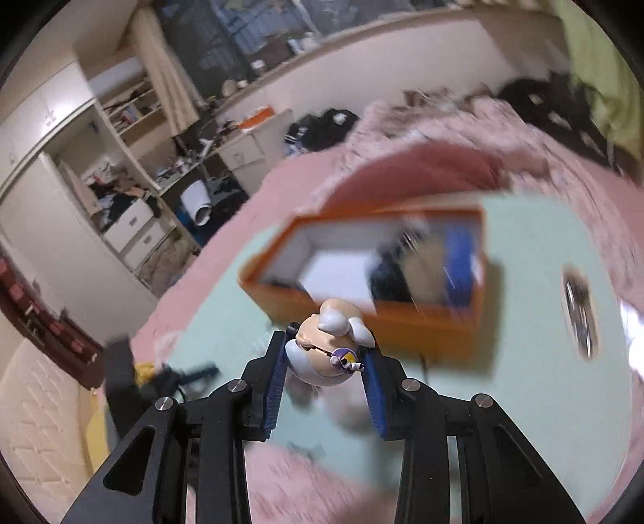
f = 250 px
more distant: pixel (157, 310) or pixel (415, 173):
Pixel (157, 310)
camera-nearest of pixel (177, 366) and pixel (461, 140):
Pixel (177, 366)
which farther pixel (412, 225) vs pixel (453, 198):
Pixel (453, 198)
